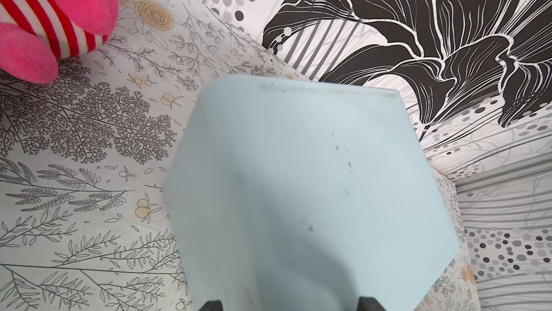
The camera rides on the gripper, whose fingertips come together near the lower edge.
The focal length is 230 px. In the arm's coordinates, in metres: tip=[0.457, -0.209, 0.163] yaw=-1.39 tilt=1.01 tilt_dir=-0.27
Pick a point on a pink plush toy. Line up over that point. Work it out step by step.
Pink plush toy: pixel (43, 20)
Spot straight below the gripper: (286, 308)
Gap right in the image ≈ -0.141 m
Gap up in the image ≈ 0.168 m
Image right, in the arm's axes = (cos(yaw), sin(yaw)) = (cos(-1.39), sin(-1.39)) = (0.180, -0.984)
Image up, in the arm's axes = (-sin(yaw), cos(yaw)) = (0.984, 0.180)
Move = gap right × image right + gap up × image up = -0.141 × (0.180, -0.984) + 0.168 × (0.984, 0.180) = (0.140, 0.169) m
New position = tip + move = (0.457, -0.209) + (0.140, 0.169) = (0.597, -0.040) m
Length of the move = √(0.140² + 0.169²) = 0.219 m
Lined up before the move (within 0.02 m)? 0.219 ≥ 0.02, so no
